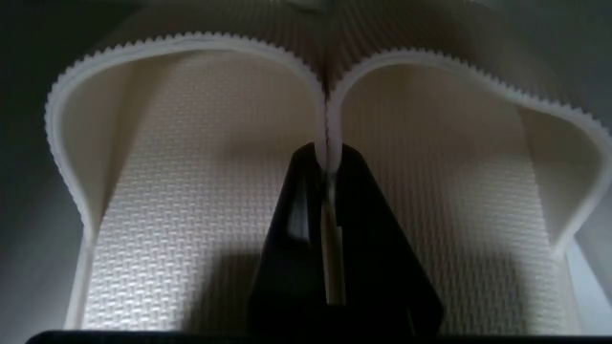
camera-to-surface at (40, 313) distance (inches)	6.4
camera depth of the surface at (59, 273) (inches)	6.8
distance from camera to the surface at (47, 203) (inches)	7.8
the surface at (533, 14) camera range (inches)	8.3
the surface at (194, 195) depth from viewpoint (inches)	5.6
